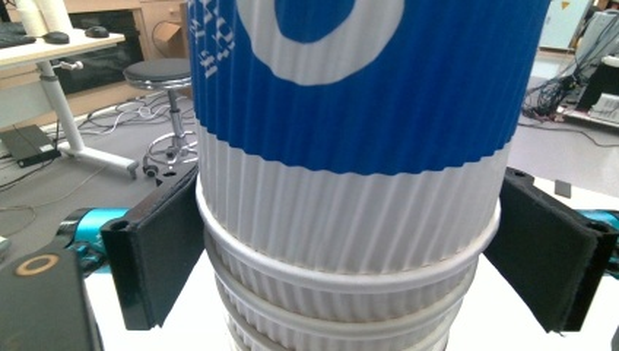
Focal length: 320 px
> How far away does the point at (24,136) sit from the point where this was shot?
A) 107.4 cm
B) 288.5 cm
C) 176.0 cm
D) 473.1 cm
C
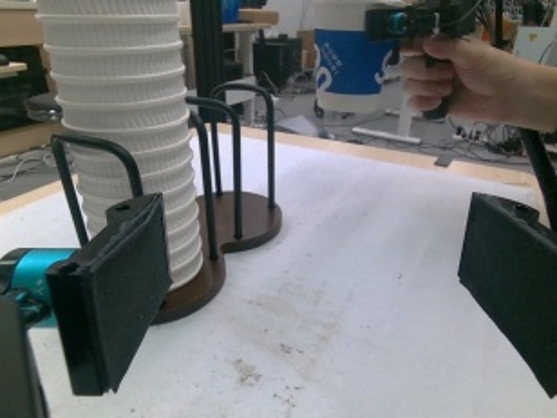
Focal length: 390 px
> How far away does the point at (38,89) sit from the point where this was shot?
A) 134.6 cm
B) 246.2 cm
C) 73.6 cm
B
